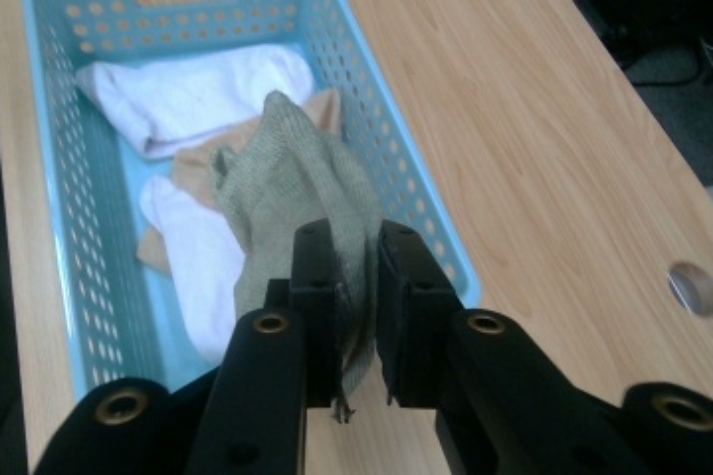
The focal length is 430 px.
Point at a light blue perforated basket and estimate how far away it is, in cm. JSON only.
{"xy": [127, 341], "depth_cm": 26.8}
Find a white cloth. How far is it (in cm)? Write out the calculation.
Pixel: (175, 101)
Edge pixels: (105, 112), (312, 91)
Size in pixels = sqrt((312 - 105)^2 + (112 - 91)^2) = 208 px
True size: about 16.3 cm
Distance from the camera = focal length * true size / size in pixels = 430 * 16.3 / 208 = 33.7 cm
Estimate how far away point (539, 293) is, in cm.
34.3
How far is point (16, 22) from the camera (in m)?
0.349
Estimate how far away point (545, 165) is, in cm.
39.6
